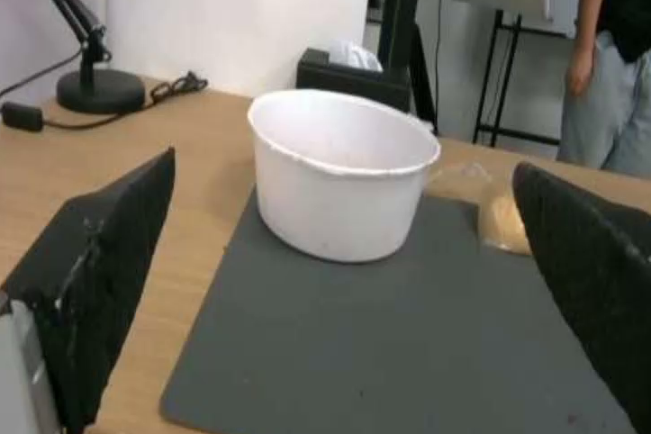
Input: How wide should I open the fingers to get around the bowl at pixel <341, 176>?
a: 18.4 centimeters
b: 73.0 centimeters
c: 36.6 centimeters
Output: a
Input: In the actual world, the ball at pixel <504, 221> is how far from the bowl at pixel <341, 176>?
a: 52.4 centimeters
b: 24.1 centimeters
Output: b
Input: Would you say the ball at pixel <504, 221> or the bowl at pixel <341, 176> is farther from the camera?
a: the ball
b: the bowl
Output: a
